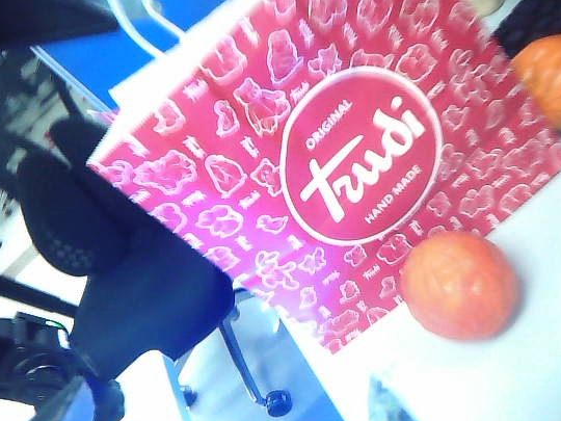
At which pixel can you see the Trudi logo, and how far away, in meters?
[359,167], 0.330 meters

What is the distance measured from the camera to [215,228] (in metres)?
0.319

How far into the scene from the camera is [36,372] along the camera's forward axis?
44.2 centimetres

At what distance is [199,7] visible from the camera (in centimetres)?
58.9

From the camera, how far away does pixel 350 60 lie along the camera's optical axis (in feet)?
0.963

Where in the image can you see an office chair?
[132,262]

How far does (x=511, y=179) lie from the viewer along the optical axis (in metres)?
0.370

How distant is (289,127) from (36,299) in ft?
3.989

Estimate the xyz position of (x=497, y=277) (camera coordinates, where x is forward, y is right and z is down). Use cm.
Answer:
(31.5, 14.2, 4.3)

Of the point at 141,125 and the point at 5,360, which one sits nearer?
the point at 141,125

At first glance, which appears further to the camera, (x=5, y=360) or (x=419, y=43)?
(x=5, y=360)

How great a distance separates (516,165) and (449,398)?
0.179m

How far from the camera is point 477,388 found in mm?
326

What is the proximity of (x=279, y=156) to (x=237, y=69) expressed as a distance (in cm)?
6.3

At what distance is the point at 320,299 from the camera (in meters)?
0.376

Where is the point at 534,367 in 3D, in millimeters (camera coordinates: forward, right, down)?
(313, 164, 101)

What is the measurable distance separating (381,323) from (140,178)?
0.234 metres

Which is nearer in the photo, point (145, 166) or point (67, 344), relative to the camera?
point (145, 166)

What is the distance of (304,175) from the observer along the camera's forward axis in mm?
320
